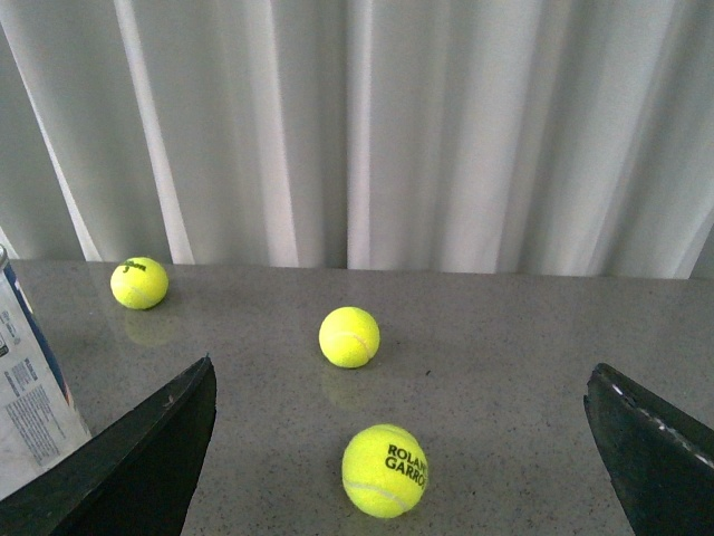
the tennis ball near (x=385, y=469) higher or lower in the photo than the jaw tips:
Lower.
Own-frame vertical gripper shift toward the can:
Down.
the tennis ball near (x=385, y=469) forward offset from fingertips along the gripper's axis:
0.135 m.
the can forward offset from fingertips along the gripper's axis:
0.136 m.
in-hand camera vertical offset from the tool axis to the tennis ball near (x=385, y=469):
0.219 m down.
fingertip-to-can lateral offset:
0.229 m left.
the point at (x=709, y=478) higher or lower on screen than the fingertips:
Lower.
